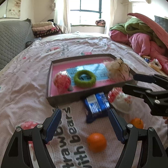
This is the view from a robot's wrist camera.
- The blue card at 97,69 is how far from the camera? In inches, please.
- Somewhere near 12.5in.
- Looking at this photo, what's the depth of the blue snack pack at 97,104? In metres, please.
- Around 0.174m.
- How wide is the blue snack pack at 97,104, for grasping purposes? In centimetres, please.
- Best guess: 5.5cm.
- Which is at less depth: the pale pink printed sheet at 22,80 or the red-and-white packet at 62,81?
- It looks like the red-and-white packet is nearer.
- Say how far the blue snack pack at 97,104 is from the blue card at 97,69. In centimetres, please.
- About 18.3cm apart.
